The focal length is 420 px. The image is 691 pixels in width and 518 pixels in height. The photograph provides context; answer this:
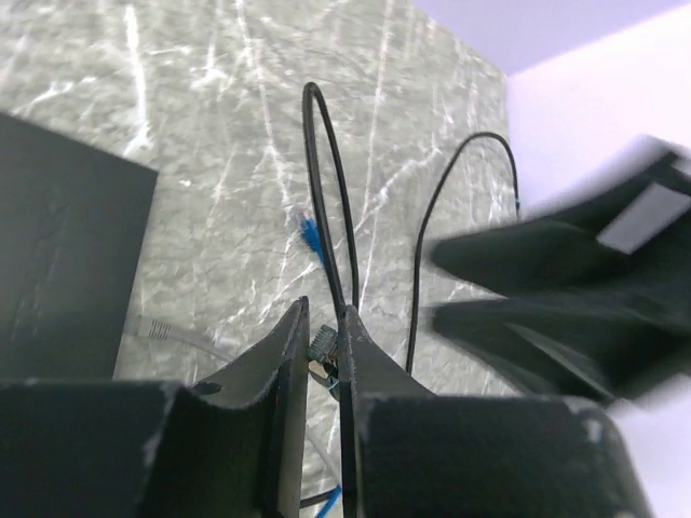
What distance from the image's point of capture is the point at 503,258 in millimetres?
208

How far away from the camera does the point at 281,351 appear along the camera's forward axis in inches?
3.82

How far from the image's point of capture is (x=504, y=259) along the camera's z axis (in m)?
0.208

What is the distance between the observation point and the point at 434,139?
57.1 cm

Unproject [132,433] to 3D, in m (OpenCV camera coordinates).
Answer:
(-0.016, 0.013, 0.032)

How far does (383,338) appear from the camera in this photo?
462 millimetres

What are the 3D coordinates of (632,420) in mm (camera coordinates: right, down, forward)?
(440, 242, 638)

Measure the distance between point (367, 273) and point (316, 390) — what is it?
0.133 m

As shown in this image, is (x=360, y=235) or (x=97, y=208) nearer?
(x=97, y=208)

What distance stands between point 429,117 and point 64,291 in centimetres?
47.8

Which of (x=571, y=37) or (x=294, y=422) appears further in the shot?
(x=571, y=37)

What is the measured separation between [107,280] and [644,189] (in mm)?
284

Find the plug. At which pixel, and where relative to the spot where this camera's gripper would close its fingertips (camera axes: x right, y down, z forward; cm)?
(321,366), offset (-0.2, 1.8, -0.6)

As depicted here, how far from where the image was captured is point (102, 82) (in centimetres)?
28.1

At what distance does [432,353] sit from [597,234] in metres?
0.355

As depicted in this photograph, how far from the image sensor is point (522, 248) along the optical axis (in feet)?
0.665

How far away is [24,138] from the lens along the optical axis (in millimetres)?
228

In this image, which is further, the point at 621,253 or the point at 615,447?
the point at 621,253
